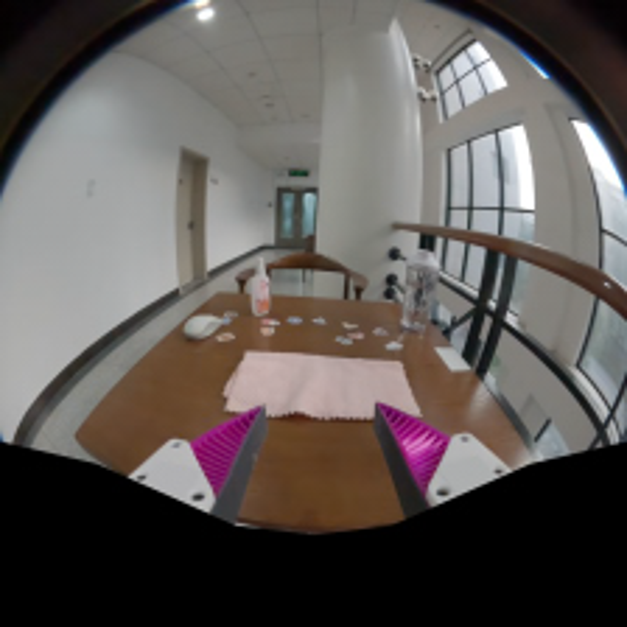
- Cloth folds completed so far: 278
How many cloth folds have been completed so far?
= 278 folds
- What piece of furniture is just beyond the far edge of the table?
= A wooden chair is just beyond the far edge of the table.
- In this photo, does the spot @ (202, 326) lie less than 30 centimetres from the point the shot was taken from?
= no
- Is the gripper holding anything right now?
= No, the gripper's jaws are open and empty.
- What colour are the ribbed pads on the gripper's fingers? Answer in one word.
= Magenta
